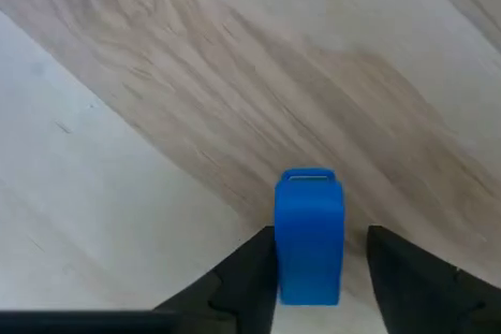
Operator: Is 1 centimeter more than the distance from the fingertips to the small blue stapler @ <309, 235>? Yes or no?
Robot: No
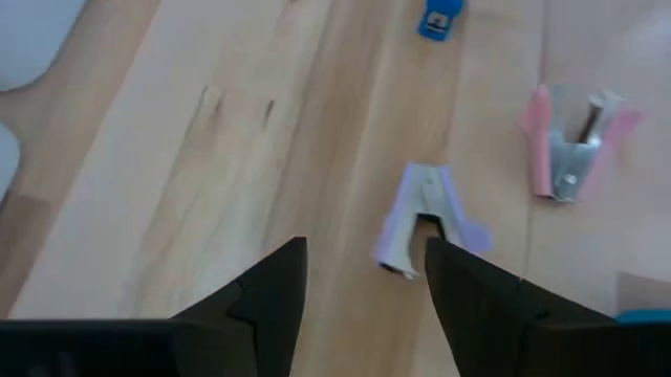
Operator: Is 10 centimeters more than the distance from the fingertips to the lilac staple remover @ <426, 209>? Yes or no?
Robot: Yes
